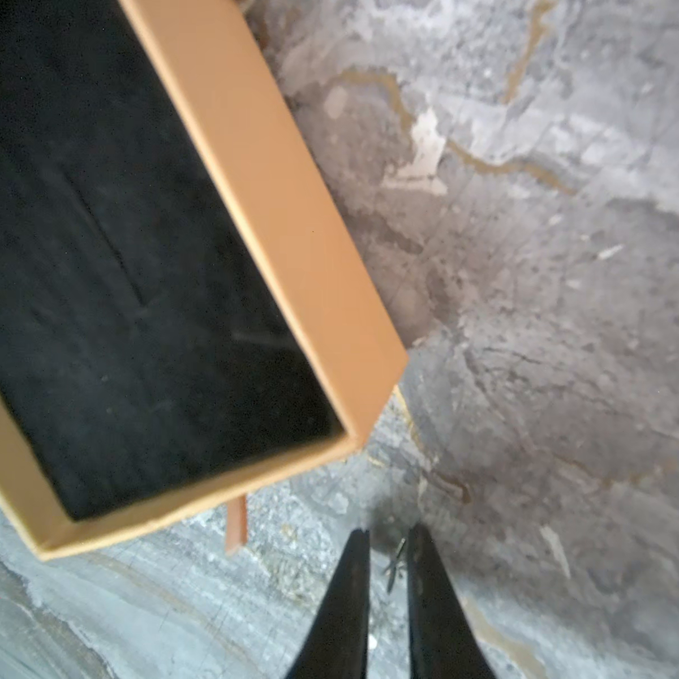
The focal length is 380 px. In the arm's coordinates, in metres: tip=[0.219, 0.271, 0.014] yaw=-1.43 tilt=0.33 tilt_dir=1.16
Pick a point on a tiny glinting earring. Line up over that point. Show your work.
Tiny glinting earring: at (394, 564)
Spot straight below the gripper: (398, 540)
Offset right in the picture ≈ -0.001 m
Offset up in the picture ≈ -0.008 m
Picture right, in the arm's axes = (cos(yaw), sin(yaw)) = (cos(-1.43), sin(-1.43)) = (0.140, -0.990)
Picture up, in the arm's axes = (-sin(yaw), cos(yaw)) = (0.990, 0.140)
Move = offset right * picture right + offset up * picture up = -0.001 * (0.140, -0.990) + (-0.008) * (0.990, 0.140) = (-0.008, 0.000) m
Goal = tip + move = (0.219, 0.271) + (-0.008, 0.000) = (0.211, 0.271) m
Distance to move = sqrt((-0.008)^2 + 0.000^2) = 0.008 m
Lined up to begin with (within 0.02 m)? 0.008 < 0.02, so yes
